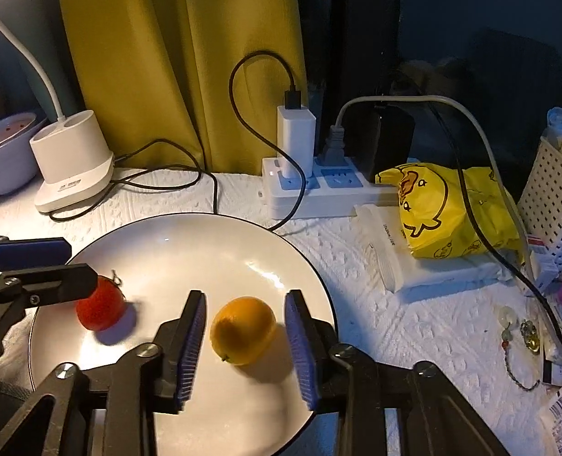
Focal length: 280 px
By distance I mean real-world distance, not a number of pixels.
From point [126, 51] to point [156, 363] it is 28 centimetres.
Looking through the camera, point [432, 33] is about 27 centimetres away.
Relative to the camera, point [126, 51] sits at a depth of 20 centimetres.
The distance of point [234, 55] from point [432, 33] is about 27 centimetres.
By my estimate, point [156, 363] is 7 centimetres from the camera.
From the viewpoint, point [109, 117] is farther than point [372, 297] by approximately 8 centimetres.
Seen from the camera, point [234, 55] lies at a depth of 22 centimetres.
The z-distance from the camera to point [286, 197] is 23 centimetres.
